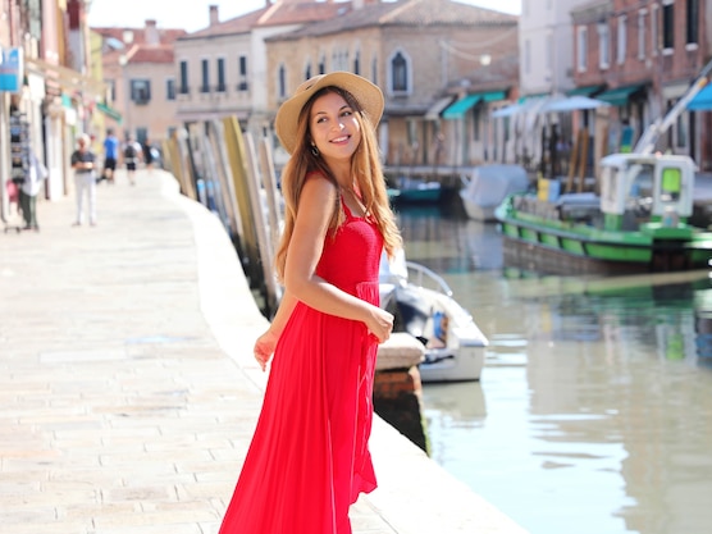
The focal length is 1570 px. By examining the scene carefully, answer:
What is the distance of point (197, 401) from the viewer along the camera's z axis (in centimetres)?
809

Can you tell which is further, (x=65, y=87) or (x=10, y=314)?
(x=65, y=87)

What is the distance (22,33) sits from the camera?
31629 millimetres

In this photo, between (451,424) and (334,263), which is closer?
(334,263)

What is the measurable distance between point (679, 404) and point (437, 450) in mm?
3136

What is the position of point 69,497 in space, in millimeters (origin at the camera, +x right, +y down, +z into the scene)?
(-1103, 889, 6054)

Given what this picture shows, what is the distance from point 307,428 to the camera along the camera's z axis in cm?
455

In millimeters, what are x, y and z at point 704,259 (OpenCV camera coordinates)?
(5916, -130, 26665)

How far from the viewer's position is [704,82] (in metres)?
34.8

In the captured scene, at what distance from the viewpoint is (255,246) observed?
76.1ft

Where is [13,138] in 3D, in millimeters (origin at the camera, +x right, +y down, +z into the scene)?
(-5269, -1970, 24151)

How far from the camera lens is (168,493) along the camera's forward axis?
609cm

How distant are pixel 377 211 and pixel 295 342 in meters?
0.46

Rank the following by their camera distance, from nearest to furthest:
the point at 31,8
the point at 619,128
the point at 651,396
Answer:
the point at 651,396 < the point at 31,8 < the point at 619,128

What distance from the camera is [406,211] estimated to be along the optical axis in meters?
52.1

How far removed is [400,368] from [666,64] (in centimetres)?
3368

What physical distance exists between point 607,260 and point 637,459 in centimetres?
1613

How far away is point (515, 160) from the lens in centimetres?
5624

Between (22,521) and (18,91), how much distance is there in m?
21.5

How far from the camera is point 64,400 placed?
8.18m

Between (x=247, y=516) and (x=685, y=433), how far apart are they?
28.8ft

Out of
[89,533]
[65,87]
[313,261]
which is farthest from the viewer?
[65,87]
